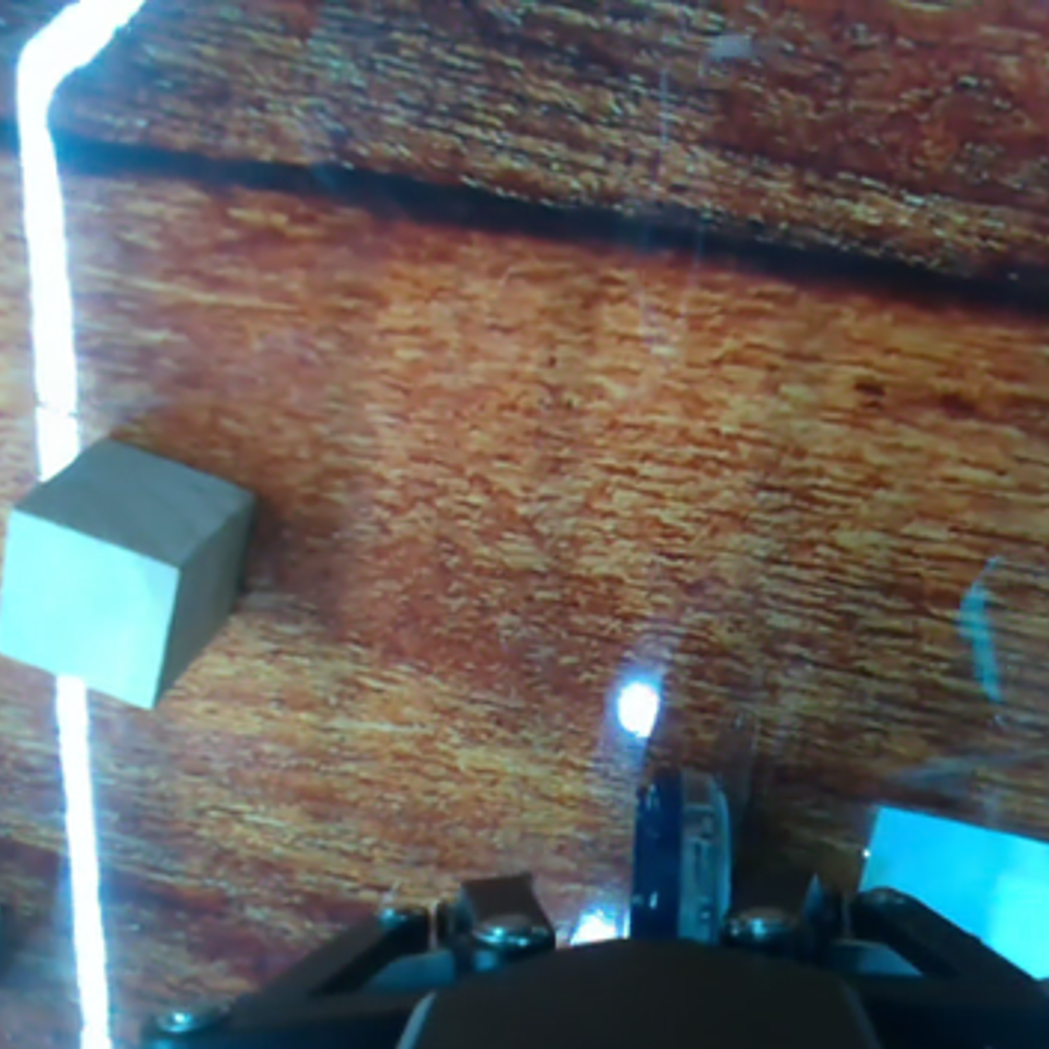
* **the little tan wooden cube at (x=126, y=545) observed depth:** 22.2 cm.
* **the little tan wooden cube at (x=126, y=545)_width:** 4.2 cm.
